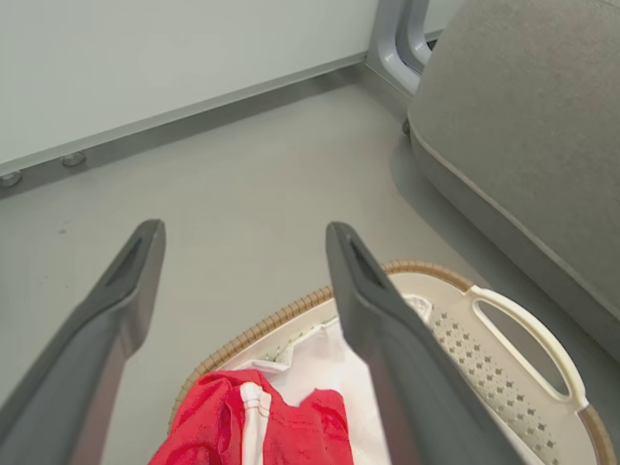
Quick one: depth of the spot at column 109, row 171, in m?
0.610 m.
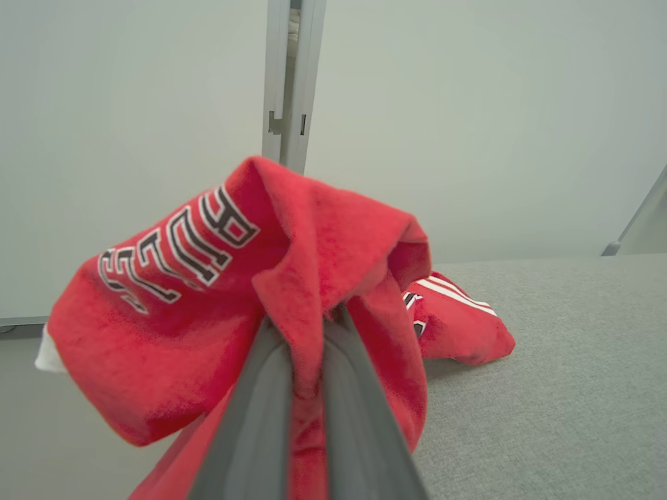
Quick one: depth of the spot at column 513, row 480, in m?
0.256 m.
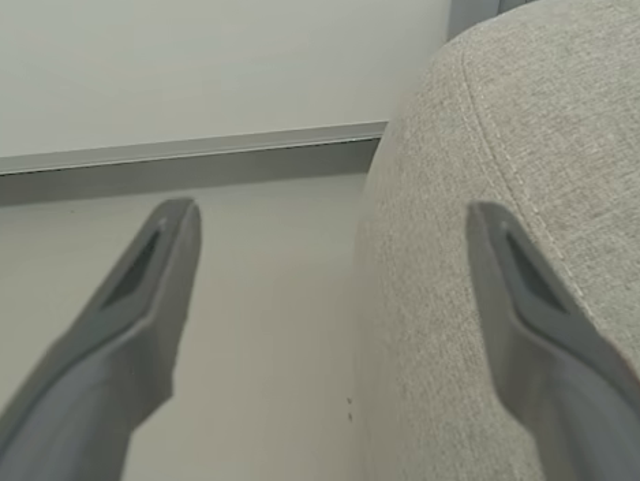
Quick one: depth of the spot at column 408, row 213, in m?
0.264 m.
